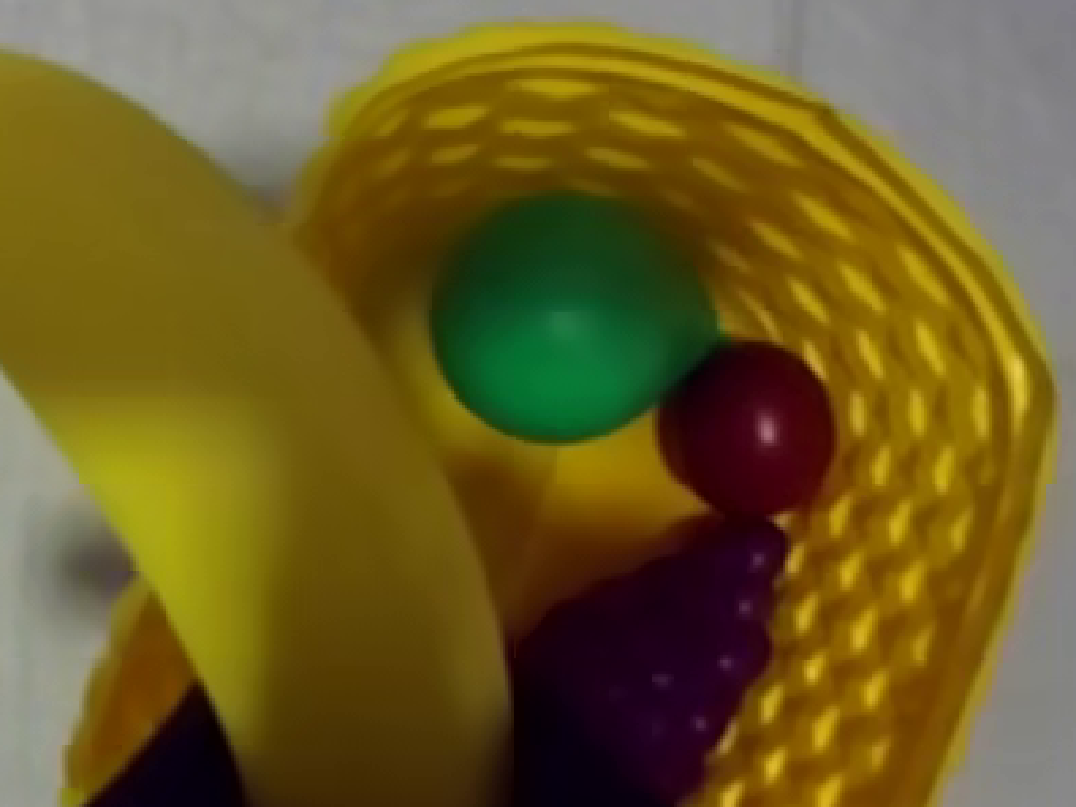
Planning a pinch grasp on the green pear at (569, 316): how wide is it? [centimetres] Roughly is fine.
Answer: 7 centimetres
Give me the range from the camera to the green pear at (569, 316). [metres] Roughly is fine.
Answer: 0.24 metres
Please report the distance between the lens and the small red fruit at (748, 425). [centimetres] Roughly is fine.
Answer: 26 centimetres
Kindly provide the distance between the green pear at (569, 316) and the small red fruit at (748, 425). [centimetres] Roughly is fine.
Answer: 6 centimetres
